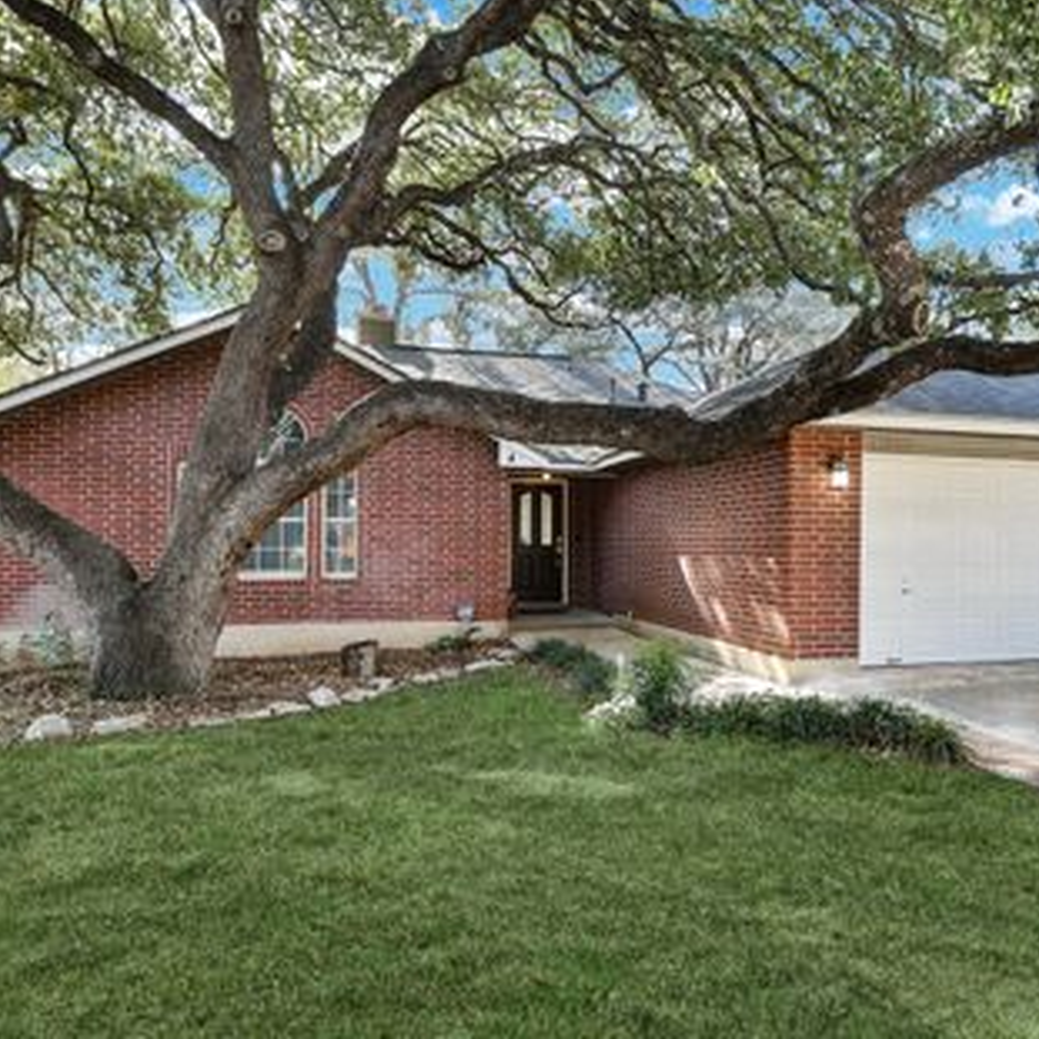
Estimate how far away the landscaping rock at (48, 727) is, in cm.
732.2
